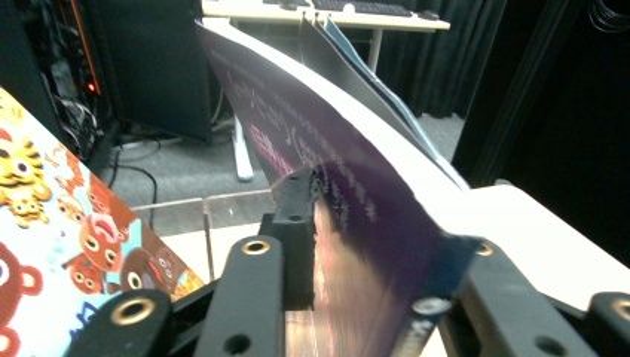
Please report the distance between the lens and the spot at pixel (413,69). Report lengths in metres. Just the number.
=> 2.18
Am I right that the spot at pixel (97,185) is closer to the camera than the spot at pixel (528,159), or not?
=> yes
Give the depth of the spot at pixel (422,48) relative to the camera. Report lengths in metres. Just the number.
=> 2.10
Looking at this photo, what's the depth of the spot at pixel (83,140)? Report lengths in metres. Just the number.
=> 1.38
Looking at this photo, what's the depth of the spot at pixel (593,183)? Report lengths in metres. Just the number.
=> 1.18
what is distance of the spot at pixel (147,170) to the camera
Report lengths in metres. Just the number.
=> 1.58
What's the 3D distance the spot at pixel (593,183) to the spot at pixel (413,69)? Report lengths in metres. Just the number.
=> 1.31
